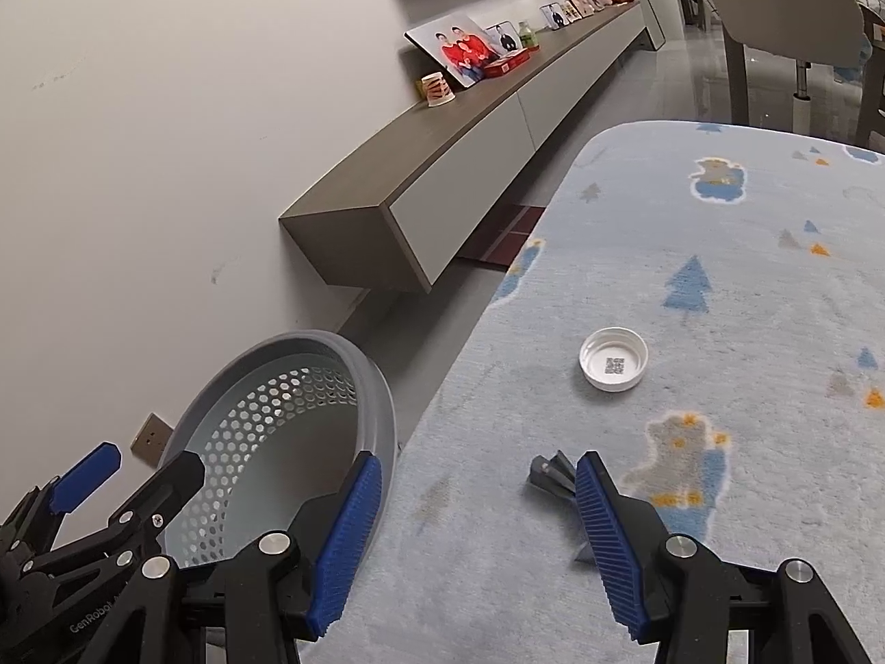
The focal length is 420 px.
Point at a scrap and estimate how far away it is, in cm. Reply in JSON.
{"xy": [549, 474], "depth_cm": 19.7}
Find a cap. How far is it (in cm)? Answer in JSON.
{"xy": [614, 358], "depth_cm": 24.4}
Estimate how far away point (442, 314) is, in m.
1.004
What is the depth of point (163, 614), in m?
0.050
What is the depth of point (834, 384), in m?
0.180
